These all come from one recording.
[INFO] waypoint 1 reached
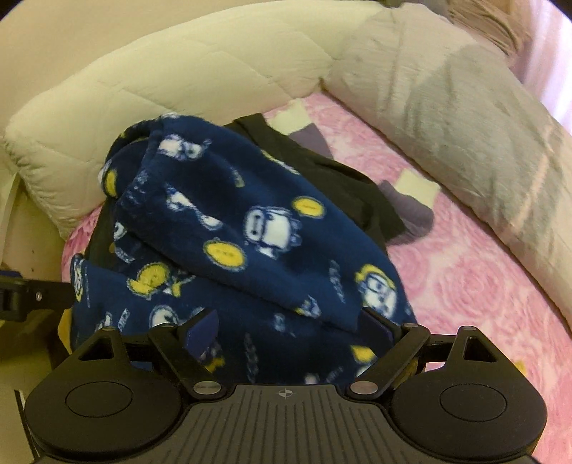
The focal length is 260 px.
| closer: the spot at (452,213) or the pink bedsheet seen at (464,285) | The pink bedsheet seen at (464,285) |
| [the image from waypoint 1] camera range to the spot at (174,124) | 24.1 cm |
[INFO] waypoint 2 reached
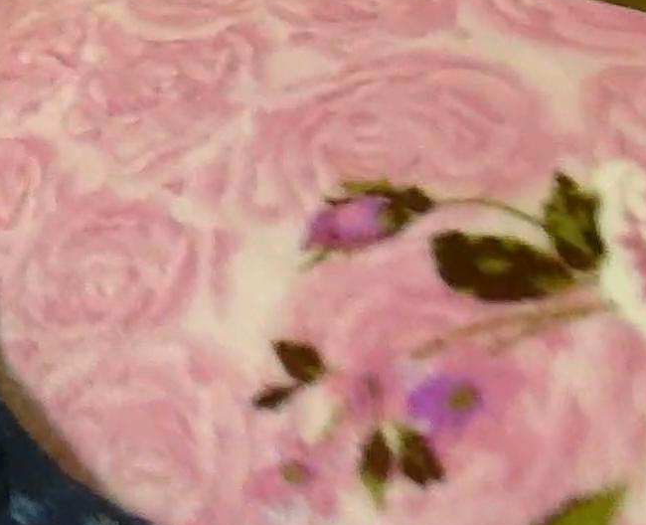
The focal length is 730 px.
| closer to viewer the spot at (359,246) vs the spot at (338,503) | The spot at (338,503) |
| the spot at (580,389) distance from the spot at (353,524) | 8.0 cm |
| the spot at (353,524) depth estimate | 21.6 cm |
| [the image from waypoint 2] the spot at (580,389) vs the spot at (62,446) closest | The spot at (580,389) |
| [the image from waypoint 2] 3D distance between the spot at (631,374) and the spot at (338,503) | 9.8 cm |
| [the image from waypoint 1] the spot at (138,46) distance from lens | 39.0 cm |
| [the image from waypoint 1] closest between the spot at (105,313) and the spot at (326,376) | The spot at (105,313) |
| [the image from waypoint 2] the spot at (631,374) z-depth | 21.8 cm |
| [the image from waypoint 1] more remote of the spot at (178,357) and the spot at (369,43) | The spot at (369,43) |
